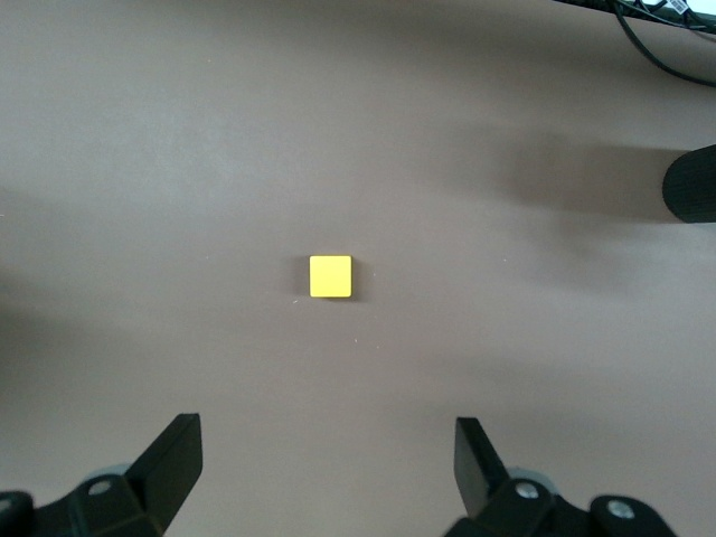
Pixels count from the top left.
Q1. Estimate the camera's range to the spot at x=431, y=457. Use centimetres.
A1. around 59 centimetres

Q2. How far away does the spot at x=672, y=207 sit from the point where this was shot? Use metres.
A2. around 0.56 metres

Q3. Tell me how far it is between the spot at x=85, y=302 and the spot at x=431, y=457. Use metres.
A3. around 0.51 metres

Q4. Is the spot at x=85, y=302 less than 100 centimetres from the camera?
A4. yes

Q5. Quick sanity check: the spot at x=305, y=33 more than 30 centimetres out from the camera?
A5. yes

